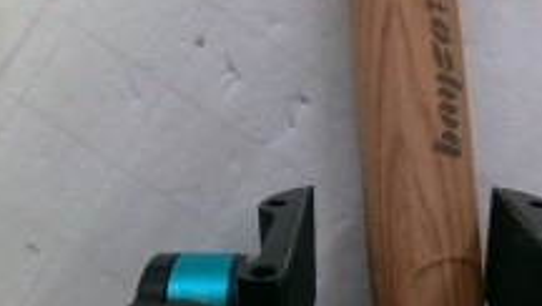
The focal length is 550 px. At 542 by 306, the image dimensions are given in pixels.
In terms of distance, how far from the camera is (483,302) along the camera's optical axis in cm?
8.1

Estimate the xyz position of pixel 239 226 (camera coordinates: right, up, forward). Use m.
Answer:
(-0.006, -0.016, 0.115)

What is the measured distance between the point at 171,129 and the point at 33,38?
0.113ft

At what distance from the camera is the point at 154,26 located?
0.403ft

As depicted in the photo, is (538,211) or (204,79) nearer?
(538,211)

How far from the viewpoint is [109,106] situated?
0.121m

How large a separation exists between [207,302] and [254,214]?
43 millimetres

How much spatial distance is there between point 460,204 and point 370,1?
0.036 metres

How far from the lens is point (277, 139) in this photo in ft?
0.383

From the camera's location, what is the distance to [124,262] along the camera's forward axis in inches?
4.55

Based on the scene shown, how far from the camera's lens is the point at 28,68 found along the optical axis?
0.405 ft

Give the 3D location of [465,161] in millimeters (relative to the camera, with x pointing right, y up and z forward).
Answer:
(31, -1, 83)

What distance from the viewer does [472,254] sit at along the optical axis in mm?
80

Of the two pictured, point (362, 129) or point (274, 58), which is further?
point (274, 58)

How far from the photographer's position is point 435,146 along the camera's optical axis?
0.082 m

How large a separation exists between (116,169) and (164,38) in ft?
0.096

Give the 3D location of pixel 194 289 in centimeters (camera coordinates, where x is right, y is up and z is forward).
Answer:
(-1.0, -1.8, 7.4)

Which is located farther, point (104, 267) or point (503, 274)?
point (104, 267)

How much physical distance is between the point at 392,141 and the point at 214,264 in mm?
33

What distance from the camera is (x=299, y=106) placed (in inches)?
4.63

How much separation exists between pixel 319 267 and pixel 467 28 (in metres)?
0.061
